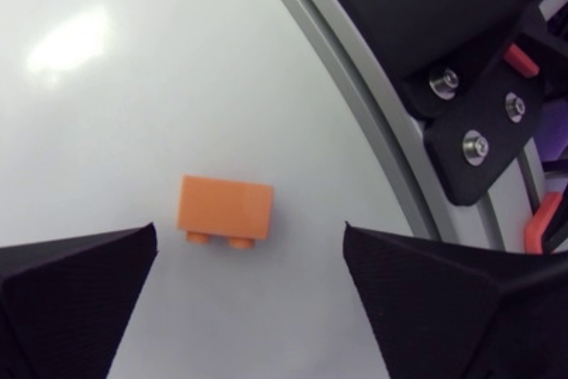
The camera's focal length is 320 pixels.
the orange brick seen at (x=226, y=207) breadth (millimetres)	19
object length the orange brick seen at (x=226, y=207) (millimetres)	31
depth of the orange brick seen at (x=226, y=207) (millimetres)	107
